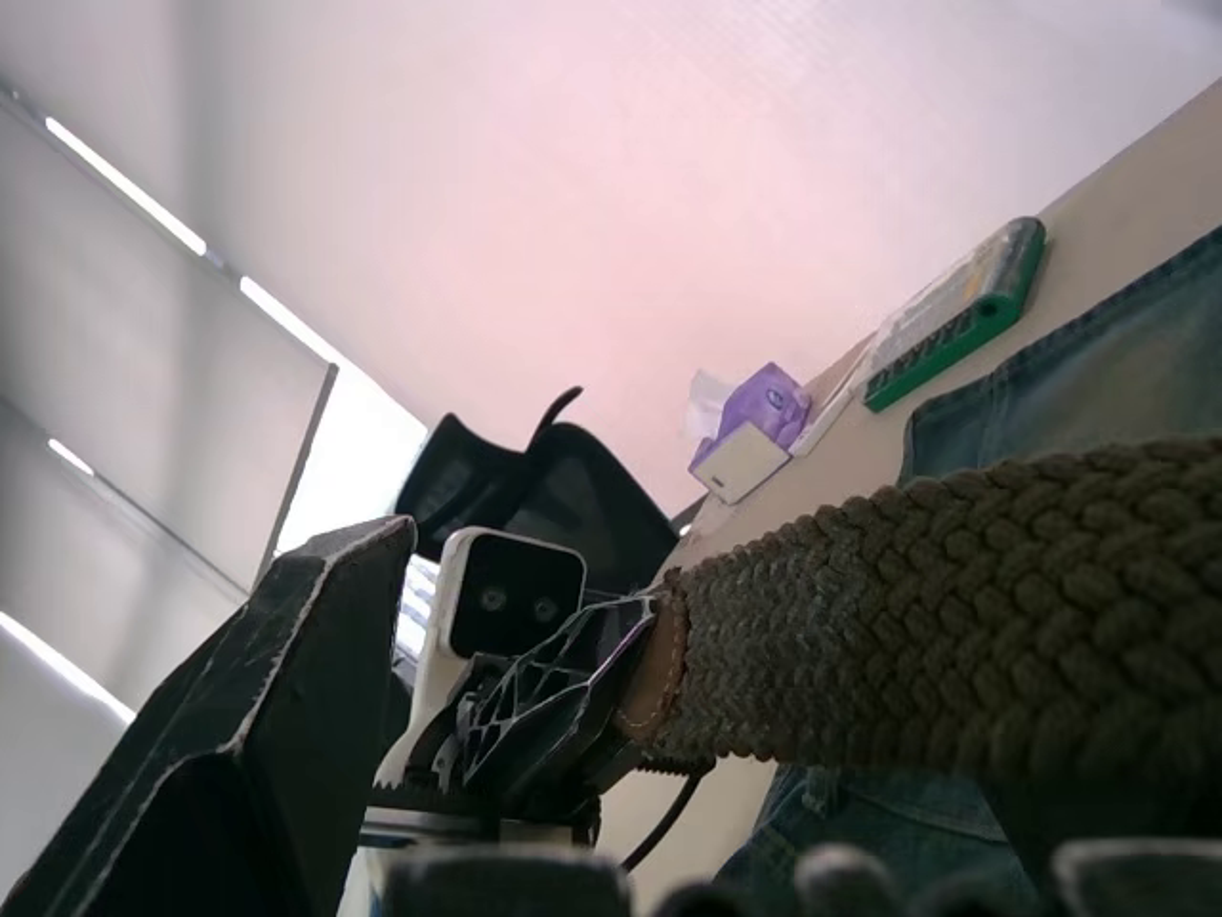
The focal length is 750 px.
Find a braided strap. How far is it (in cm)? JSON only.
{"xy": [1012, 619], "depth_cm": 7.0}
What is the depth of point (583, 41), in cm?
93.6
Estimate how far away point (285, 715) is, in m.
0.06
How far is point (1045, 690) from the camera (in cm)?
6.7
